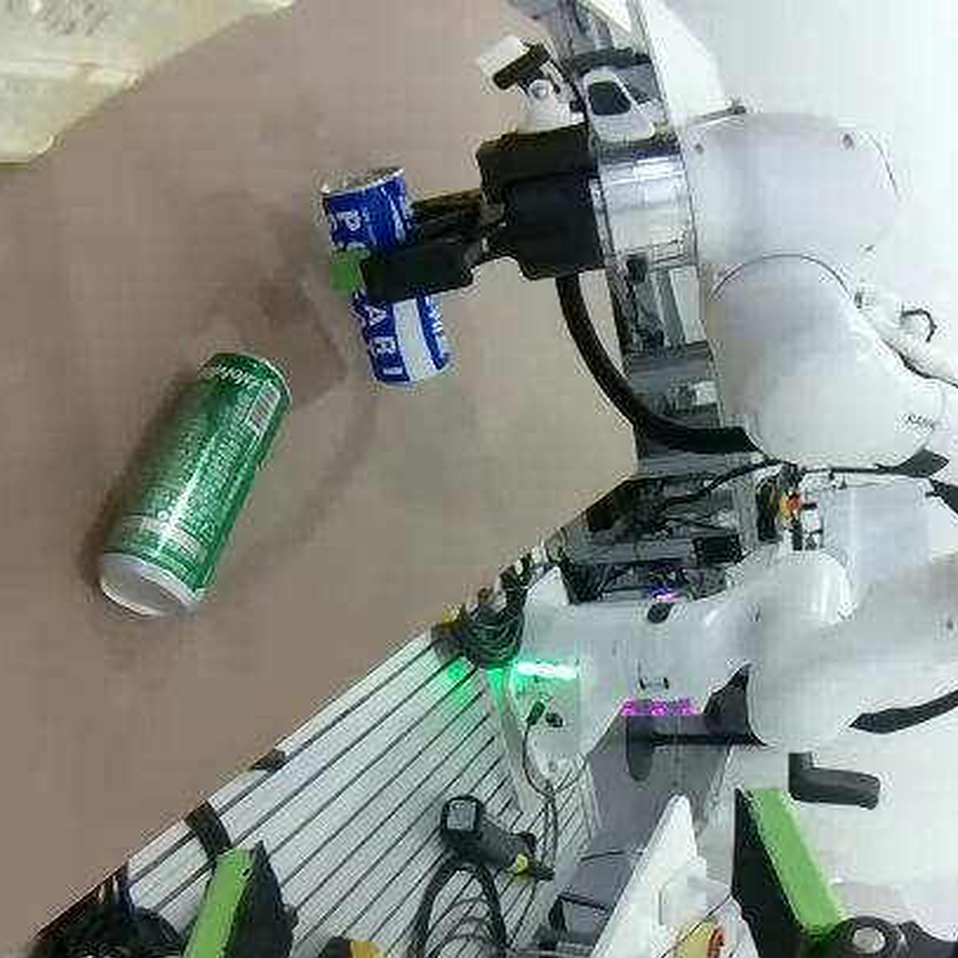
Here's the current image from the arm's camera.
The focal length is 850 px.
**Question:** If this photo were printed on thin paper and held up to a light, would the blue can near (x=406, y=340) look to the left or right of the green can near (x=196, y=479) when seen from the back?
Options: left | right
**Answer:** left

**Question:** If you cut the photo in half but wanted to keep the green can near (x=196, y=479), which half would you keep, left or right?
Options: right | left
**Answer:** left

